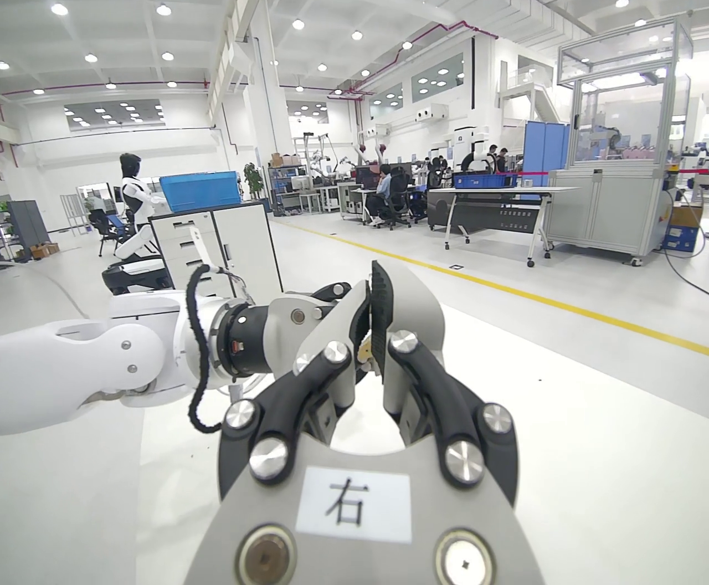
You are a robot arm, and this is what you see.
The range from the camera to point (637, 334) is 4.7 feet.
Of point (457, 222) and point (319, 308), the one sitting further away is point (457, 222).
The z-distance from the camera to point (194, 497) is 0.9 feet.
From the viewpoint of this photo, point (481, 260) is 9.2 feet away.
